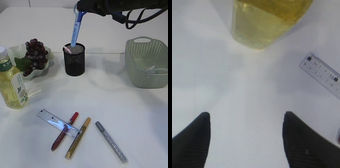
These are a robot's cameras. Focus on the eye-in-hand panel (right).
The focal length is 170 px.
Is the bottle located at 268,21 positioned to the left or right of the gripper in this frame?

Right.

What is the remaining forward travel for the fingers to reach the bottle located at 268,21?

52 millimetres.

